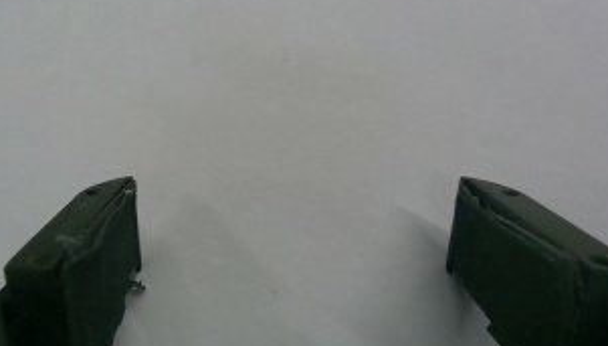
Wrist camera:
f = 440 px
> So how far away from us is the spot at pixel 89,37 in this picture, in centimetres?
13.9 cm.
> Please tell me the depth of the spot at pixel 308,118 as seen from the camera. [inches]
5.2 in.
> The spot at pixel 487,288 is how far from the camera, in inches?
3.4 in.
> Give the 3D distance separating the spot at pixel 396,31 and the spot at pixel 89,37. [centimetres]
10.3 cm.
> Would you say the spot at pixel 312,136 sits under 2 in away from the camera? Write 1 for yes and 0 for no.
0
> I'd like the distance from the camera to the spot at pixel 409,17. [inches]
6.2 in.
